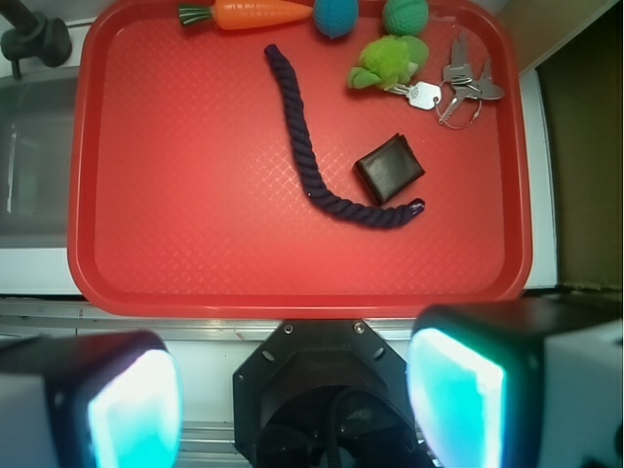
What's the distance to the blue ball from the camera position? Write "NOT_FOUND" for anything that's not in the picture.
Around 27.2cm.
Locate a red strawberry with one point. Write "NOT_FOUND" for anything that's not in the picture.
NOT_FOUND
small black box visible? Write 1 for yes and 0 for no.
1
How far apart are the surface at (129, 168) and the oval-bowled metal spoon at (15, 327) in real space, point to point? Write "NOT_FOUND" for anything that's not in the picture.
NOT_FOUND
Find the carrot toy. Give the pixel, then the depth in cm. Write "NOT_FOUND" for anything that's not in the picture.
(249, 15), 28.3cm
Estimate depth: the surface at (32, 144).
Looks like 29.7cm.
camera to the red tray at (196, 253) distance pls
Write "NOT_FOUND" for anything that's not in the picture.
I'd estimate 28.7cm.
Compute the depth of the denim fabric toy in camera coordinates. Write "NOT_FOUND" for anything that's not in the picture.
NOT_FOUND
